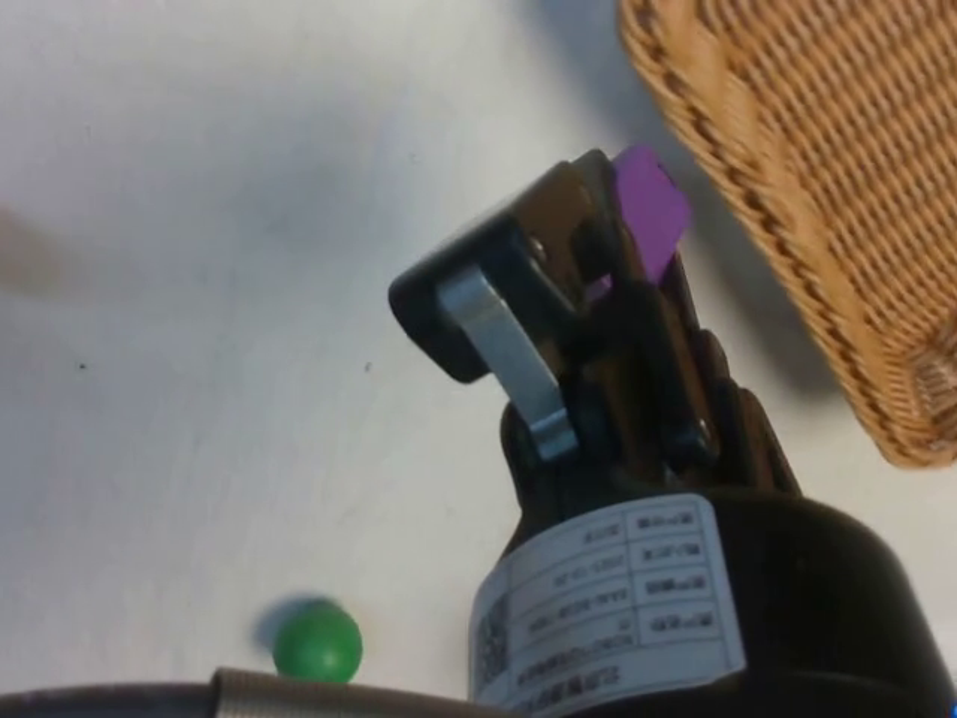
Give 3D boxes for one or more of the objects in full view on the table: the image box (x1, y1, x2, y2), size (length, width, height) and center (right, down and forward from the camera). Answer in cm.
- green ball: [272, 603, 363, 684]; [4.1, 2.4, 3.4]; [-8.0, 13.8, 45.2] cm

